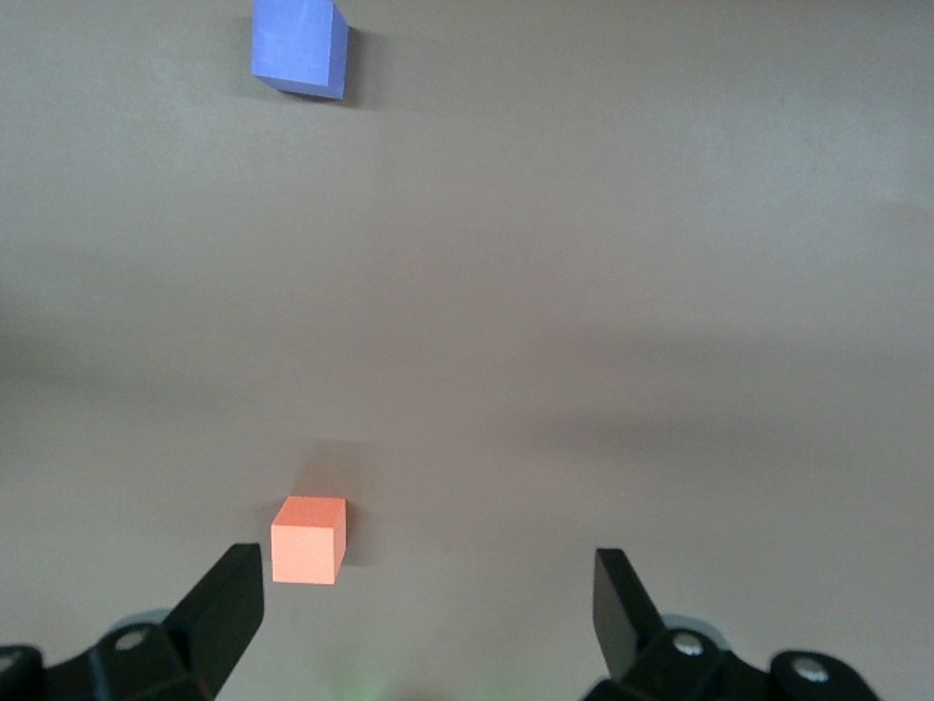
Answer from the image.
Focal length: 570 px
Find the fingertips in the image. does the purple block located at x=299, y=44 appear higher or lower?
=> higher
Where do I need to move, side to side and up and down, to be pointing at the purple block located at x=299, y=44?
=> 4.6 inches left / 10.3 inches up
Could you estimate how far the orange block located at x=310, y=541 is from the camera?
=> 21.3 inches
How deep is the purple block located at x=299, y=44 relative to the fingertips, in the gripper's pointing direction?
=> 11.7 inches
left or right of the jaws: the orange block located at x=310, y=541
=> left
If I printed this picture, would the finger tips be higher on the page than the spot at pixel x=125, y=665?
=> yes
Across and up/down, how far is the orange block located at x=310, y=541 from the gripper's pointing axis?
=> 5.5 inches left / 6.5 inches down
